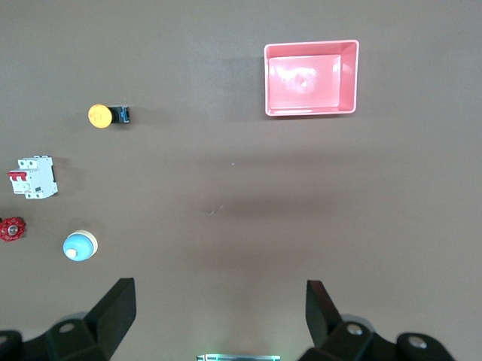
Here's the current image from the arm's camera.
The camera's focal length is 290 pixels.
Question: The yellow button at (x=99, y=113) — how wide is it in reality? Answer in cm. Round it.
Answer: 4 centimetres.

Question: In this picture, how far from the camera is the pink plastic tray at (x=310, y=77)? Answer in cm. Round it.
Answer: 52 centimetres.

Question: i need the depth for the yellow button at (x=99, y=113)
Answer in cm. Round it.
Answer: 48 centimetres.

